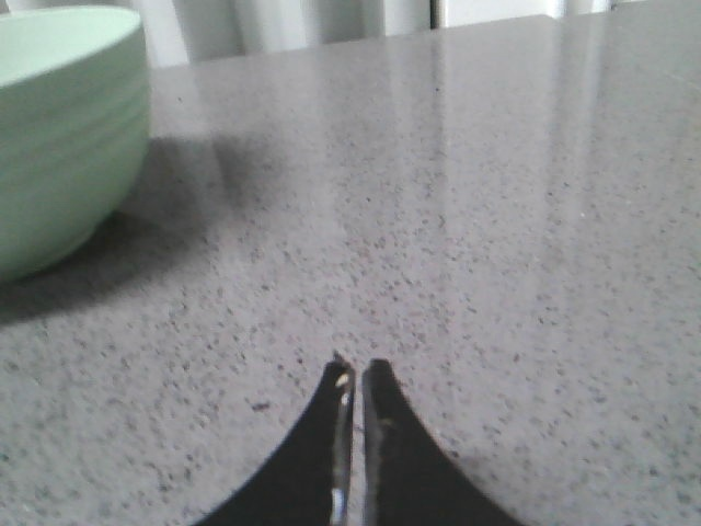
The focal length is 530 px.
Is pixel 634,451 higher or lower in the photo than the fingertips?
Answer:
lower
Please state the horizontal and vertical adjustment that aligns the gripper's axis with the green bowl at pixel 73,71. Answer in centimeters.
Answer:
10.5 cm left; 6.3 cm up
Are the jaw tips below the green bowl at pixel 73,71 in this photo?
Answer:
yes
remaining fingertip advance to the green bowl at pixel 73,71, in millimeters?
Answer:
118 mm
